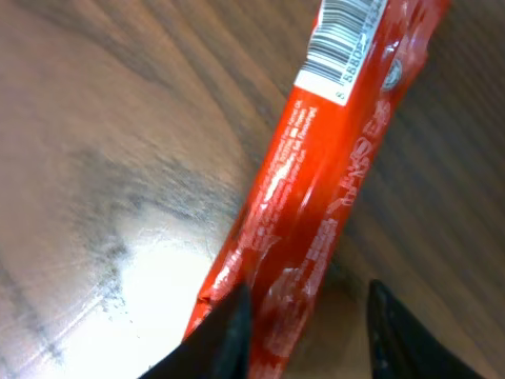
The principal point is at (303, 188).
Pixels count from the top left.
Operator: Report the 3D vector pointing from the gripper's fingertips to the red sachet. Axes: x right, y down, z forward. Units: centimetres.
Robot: [1.6, -6.7, -1.0]
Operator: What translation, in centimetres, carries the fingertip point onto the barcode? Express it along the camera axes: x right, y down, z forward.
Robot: [1.2, -7.8, -0.9]
